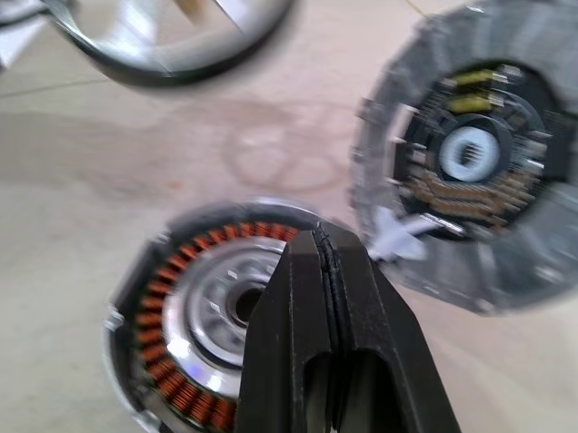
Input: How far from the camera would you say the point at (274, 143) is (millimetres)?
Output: Somewhere near 226 millimetres.
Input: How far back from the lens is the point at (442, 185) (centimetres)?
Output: Its depth is about 11.4 centimetres.
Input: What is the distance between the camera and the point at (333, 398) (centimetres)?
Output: I'd estimate 6.2 centimetres.
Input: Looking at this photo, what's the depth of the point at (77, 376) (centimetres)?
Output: 12.9 centimetres, roughly.
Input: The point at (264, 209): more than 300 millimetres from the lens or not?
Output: Nope
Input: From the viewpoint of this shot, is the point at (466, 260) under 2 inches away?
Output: Nope
